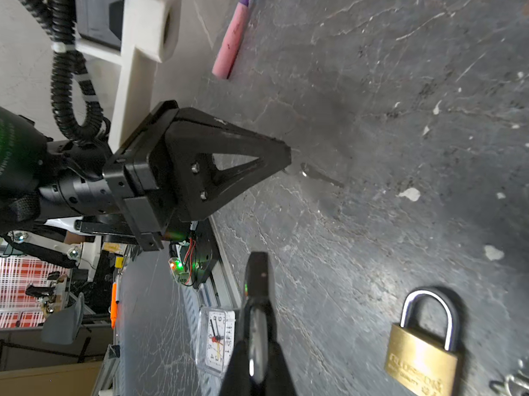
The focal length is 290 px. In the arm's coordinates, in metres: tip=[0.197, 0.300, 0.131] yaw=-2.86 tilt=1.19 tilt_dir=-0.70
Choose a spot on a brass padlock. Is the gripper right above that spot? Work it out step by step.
Brass padlock: at (422, 365)
Where the gripper would land: (421, 341)
Gap right in the picture ~ -0.002 m
Gap up in the picture ~ -0.011 m
Picture right, in the arm's axes = (cos(yaw), sin(yaw)) = (cos(-2.86), sin(-2.86)) = (-0.961, -0.278)
Picture up, in the arm's axes = (-sin(yaw), cos(yaw)) = (0.278, -0.961)
Move = gap right * picture right + gap up * picture up = -0.002 * (-0.961, -0.278) + (-0.011) * (0.278, -0.961) = (-0.001, 0.011) m
Target = tip + move = (0.197, 0.300) + (-0.001, 0.011) = (0.196, 0.311) m
Length of the move = sqrt((-0.001)**2 + 0.011**2) = 0.011 m
Lined up (within 0.02 m)? 0.011 < 0.02, so yes
